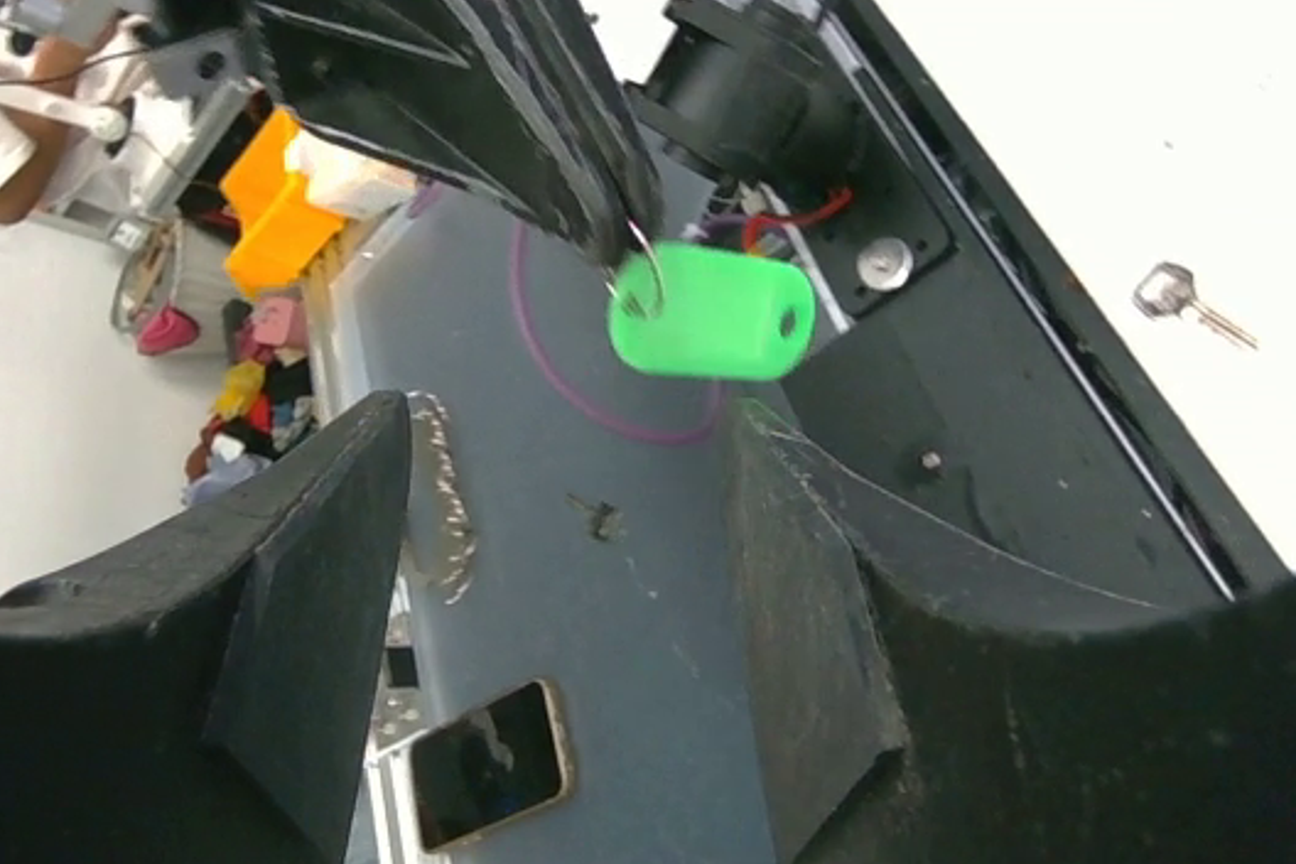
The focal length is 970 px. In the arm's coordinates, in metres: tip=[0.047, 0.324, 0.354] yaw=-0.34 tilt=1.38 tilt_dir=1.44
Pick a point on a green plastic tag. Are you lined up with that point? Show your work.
Green plastic tag: at (713, 315)
Where the gripper would land if lowered vertically: (1233, 598)
Offset right in the picture ~ 0.017 m (measured in the arm's xy plane; from this camera angle, the point appears left of the landing spot)
Offset up in the picture ~ 0.018 m
Picture right, in the arm's axes = (cos(yaw), sin(yaw)) = (cos(-0.34), sin(-0.34)) = (0.943, -0.333)
Picture up, in the arm's axes = (-sin(yaw), cos(yaw)) = (0.333, 0.943)
Move = offset right * picture right + offset up * picture up = 0.017 * (0.943, -0.333) + 0.018 * (0.333, 0.943) = (0.022, 0.011) m
Goal = tip + move = (0.047, 0.324) + (0.022, 0.011) = (0.069, 0.335) m
Length of the move = sqrt(0.022**2 + 0.011**2) = 0.025 m
Lined up (within 0.02 m)? 0.025 >= 0.02, so no
